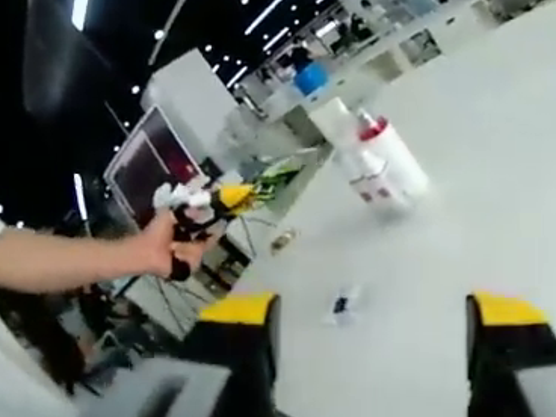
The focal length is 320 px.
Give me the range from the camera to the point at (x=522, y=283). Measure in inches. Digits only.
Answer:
8.0
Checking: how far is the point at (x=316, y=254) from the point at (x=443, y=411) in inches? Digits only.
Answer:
13.8
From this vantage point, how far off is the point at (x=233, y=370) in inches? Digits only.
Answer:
3.0
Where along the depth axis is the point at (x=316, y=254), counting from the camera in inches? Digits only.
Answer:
20.4
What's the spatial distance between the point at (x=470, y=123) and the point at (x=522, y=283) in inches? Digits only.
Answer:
14.2
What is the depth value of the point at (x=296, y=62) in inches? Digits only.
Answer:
180.4
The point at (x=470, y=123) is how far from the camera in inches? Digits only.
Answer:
18.0
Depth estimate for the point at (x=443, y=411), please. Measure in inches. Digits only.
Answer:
7.2
